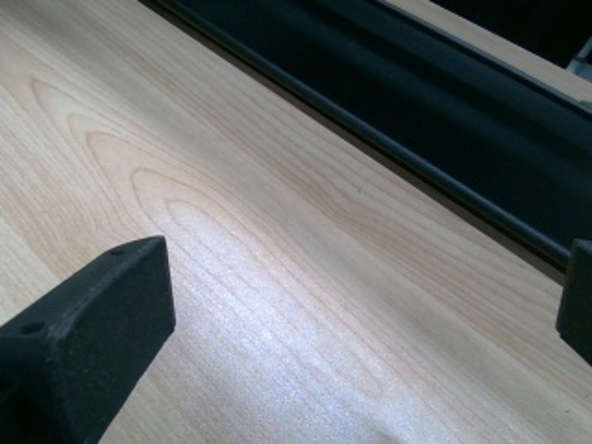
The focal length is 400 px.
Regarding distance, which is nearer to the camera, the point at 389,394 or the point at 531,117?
the point at 389,394

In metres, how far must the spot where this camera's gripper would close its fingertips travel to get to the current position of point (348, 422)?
0.09

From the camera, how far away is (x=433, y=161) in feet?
0.90

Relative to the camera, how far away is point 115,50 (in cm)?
31.3

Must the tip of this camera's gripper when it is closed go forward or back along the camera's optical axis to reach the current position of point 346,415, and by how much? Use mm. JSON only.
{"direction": "forward", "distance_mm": 48}

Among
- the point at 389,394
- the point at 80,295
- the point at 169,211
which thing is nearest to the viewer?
the point at 80,295

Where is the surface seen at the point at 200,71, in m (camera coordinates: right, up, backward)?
(-0.073, 0.118, -0.320)

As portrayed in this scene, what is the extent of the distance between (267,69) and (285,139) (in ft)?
0.26

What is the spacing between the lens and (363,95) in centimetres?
31.9

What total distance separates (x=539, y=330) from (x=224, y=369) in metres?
0.17

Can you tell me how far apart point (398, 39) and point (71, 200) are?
0.36 m

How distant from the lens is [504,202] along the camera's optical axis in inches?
10.14

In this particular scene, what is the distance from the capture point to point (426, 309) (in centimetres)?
20.3

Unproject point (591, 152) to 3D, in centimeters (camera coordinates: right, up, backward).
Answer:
(26.1, 6.2, -33.4)

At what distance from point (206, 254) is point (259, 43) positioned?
21.9 cm

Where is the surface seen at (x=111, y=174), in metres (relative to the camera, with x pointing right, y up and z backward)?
(-0.098, 0.025, -0.224)

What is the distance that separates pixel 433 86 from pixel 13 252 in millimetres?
333

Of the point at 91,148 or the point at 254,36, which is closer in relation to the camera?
the point at 91,148

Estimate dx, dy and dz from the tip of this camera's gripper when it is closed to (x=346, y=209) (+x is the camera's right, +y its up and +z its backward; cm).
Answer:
(1.3, 1.4, -13.3)

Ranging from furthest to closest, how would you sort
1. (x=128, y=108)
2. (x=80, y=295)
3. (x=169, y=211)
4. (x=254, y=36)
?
(x=254, y=36) → (x=128, y=108) → (x=169, y=211) → (x=80, y=295)

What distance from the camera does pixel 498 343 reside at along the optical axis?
0.649 feet

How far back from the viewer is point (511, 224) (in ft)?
0.82

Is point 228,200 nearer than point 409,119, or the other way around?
point 228,200

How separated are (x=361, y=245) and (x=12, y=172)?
7.18 inches

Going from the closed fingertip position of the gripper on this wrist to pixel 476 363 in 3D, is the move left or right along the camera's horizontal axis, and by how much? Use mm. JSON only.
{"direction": "right", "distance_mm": 69}

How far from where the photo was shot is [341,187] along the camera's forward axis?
10.16 inches

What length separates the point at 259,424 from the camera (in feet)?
0.50
